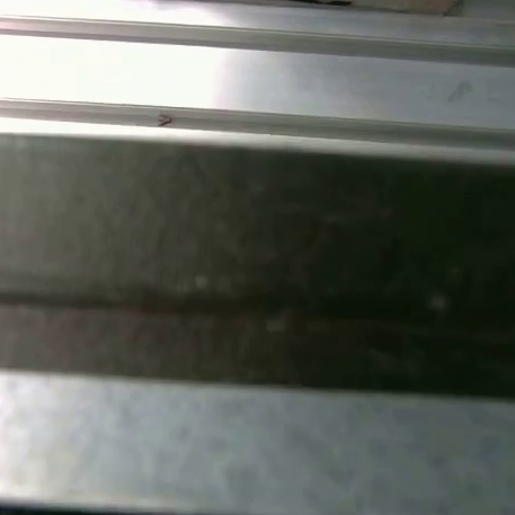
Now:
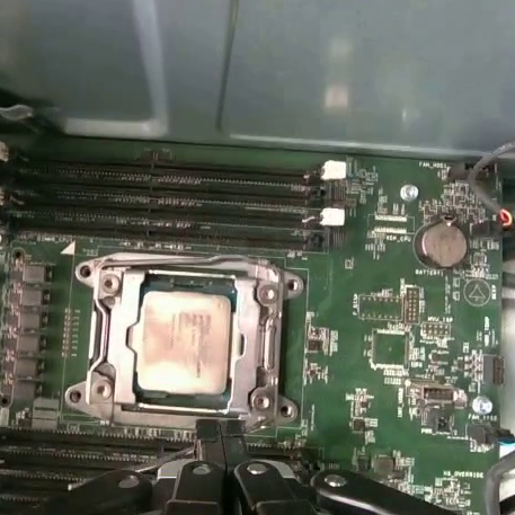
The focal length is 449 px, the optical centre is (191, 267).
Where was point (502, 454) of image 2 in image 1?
out of view
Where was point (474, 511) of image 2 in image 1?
out of view
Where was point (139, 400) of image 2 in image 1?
out of view
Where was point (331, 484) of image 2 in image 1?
on the gripper
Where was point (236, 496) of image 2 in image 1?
on the gripper
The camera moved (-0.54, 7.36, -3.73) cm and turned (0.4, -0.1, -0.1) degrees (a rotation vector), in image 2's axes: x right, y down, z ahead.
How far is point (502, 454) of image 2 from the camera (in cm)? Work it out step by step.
Match in image 1: out of view, so can't triangulate
Depth ≈ 19.6 cm
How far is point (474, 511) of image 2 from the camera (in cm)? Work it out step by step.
Match in image 1: out of view, so can't triangulate
Depth ≈ 19.5 cm
